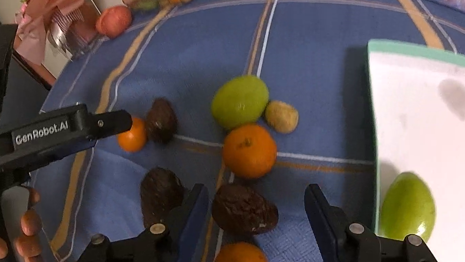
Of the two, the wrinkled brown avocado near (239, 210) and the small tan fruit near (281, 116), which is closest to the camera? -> The wrinkled brown avocado, it seems.
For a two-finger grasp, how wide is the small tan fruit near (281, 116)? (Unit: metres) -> About 0.027 m across.
